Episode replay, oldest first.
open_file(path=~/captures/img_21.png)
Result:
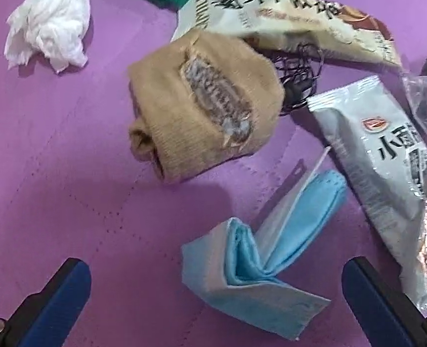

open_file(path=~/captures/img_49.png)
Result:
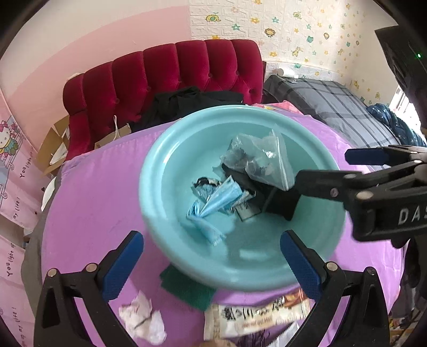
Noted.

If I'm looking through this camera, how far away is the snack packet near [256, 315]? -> ~0.15 m
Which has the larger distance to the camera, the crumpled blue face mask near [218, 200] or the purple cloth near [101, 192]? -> the purple cloth
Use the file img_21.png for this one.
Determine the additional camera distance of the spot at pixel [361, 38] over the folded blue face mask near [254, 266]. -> ~0.06 m
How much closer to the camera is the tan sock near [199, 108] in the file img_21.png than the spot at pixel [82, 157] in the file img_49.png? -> 0.18 m
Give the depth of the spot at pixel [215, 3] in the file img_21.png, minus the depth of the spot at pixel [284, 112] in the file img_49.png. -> -0.24 m
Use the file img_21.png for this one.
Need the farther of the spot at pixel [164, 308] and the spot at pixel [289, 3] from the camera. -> the spot at pixel [289, 3]
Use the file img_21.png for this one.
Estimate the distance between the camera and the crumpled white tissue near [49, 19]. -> ~0.14 m
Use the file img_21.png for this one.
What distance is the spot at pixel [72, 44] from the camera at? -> ~0.15 m
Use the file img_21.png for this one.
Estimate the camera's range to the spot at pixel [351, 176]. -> ~0.15 m
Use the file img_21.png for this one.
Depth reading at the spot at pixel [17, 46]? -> ~0.14 m
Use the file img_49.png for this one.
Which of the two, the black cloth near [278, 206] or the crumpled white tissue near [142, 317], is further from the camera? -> the black cloth
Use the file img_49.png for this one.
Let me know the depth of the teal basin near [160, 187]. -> ~0.20 m
